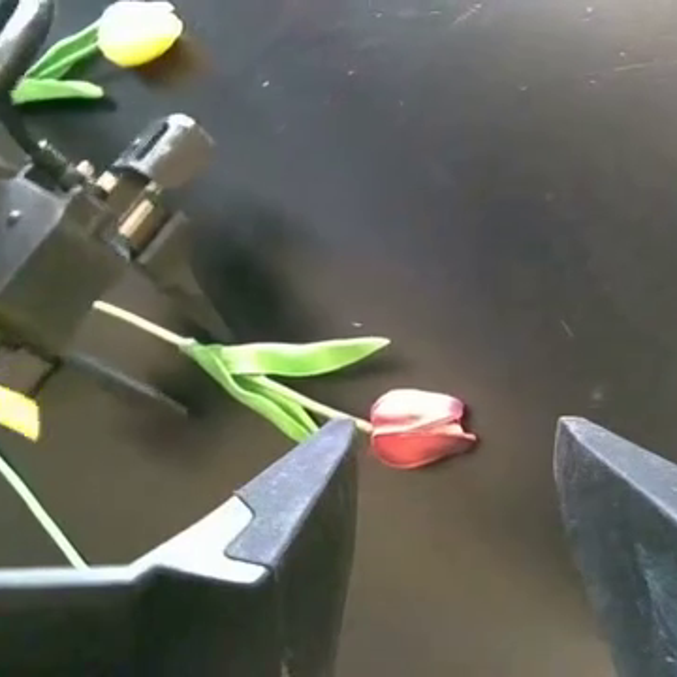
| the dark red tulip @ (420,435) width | 45 mm |
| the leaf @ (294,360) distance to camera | 300 mm |
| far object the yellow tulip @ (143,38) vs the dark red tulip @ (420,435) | the yellow tulip |
